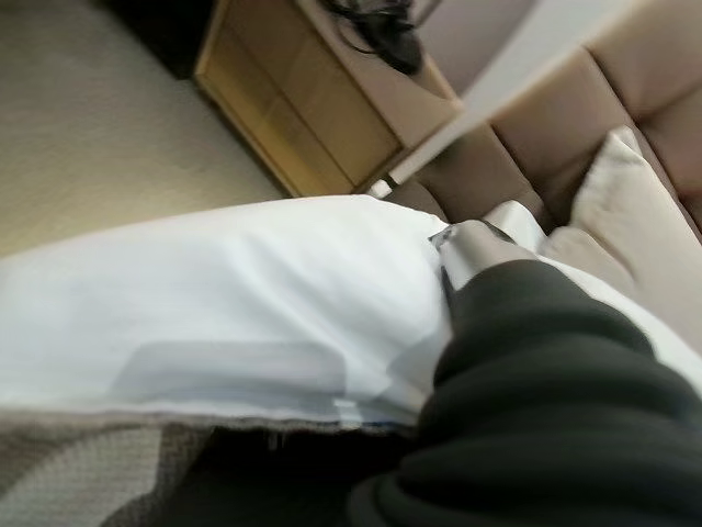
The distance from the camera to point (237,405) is 8.1 cm.
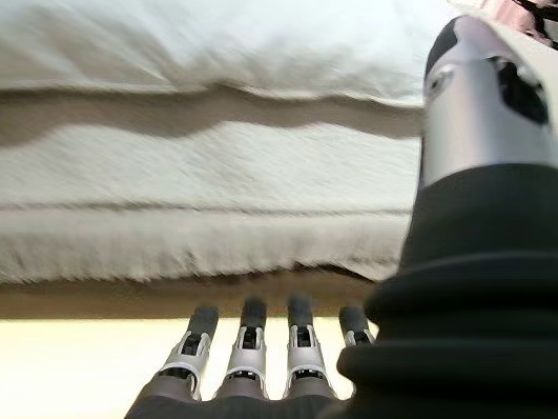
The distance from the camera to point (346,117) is 35.7 cm.
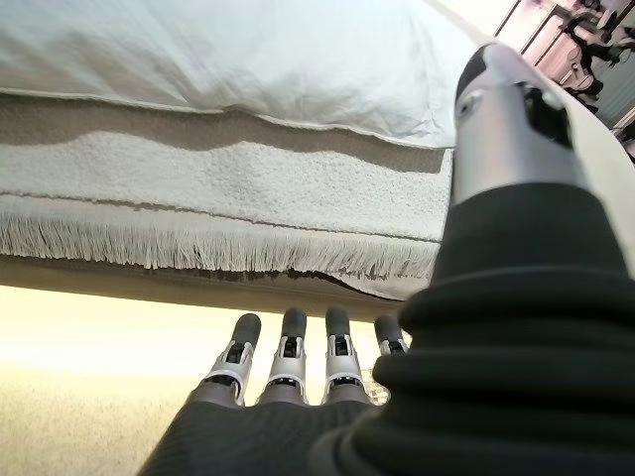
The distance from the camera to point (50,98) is 28.3 cm.
